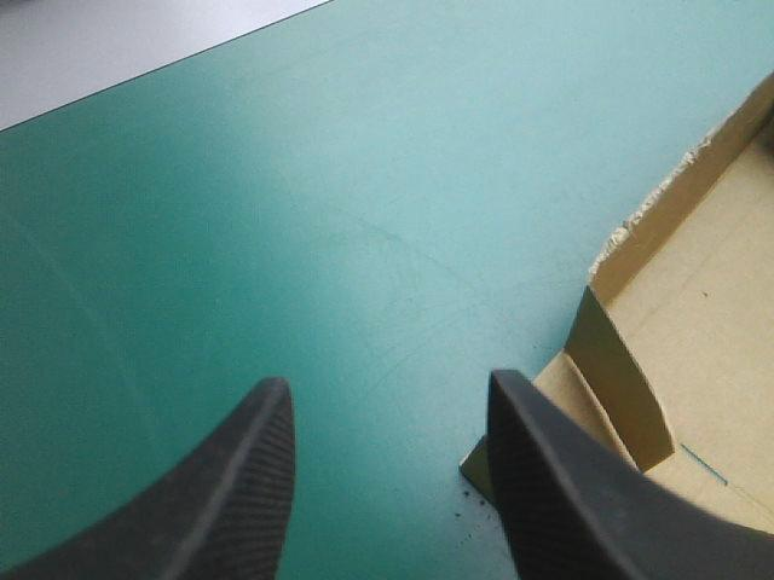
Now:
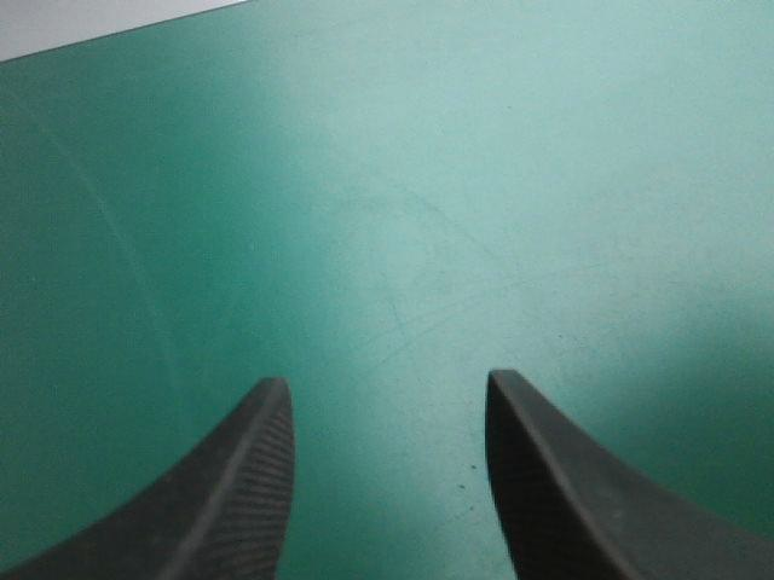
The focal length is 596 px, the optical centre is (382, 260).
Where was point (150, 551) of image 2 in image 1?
on the gripper
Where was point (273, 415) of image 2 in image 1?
on the gripper
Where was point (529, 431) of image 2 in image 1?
on the gripper
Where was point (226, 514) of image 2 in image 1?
on the gripper
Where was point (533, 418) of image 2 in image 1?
on the gripper
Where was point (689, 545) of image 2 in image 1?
on the gripper
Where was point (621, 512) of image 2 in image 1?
on the gripper
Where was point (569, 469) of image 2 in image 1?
on the gripper
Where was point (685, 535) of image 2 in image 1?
on the gripper
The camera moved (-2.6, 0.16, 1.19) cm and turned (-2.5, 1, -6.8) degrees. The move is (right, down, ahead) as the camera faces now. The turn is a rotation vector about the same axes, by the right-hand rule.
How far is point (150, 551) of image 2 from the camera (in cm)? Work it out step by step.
Same point in image 1: it moves with the camera, so can't triangulate
Depth by eye ≈ 6.4 cm
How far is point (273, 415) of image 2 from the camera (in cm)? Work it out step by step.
Same point in image 1: it moves with the camera, so can't triangulate
Depth by eye ≈ 10.2 cm
